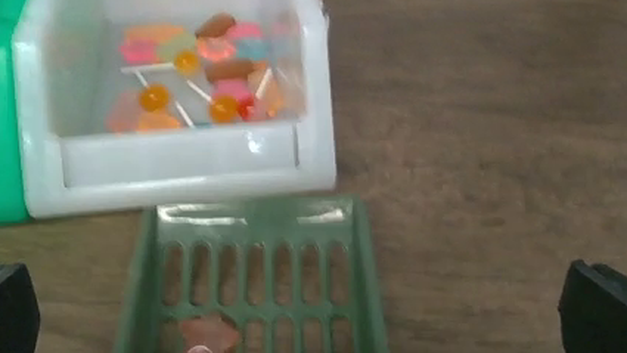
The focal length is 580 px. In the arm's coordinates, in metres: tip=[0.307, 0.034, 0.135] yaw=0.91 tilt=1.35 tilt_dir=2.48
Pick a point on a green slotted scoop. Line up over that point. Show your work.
Green slotted scoop: at (250, 330)
Spot straight below the gripper: below the picture
Error right in the picture ≈ -0.015 m
Error up in the picture ≈ 0.060 m
Picture right, in the arm's axes = (cos(yaw), sin(yaw)) = (cos(0.91), sin(0.91)) = (0.614, 0.790)
Picture up, in the arm's axes = (-sin(yaw), cos(yaw)) = (-0.790, 0.614)
Move = error right × picture right + error up × picture up = -0.015 × (0.614, 0.790) + 0.060 × (-0.790, 0.614) = (-0.057, 0.025) m
New position = tip + move = (0.307, 0.034) + (-0.057, 0.025) = (0.250, 0.059) m
Length of the move = √((-0.057)² + 0.025²) = 0.062 m
Lined up to begin with (within 0.02 m)? 0.062 ≥ 0.02, so no
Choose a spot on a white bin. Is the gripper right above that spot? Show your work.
White bin: at (179, 167)
Spot straight below the gripper: below the picture
Error right in the picture ≈ -0.045 m
Error up in the picture ≈ 0.107 m
Picture right, in the arm's axes = (cos(yaw), sin(yaw)) = (cos(0.91), sin(0.91)) = (0.614, 0.790)
Picture up, in the arm's axes = (-sin(yaw), cos(yaw)) = (-0.790, 0.614)
Move = error right × picture right + error up × picture up = -0.045 × (0.614, 0.790) + 0.107 × (-0.790, 0.614) = (-0.112, 0.030) m
New position = tip + move = (0.307, 0.034) + (-0.112, 0.030) = (0.195, 0.064) m
Length of the move = √((-0.112)² + 0.030²) = 0.116 m
Lined up (within 0.02 m)? 0.116 ≥ 0.02, so no
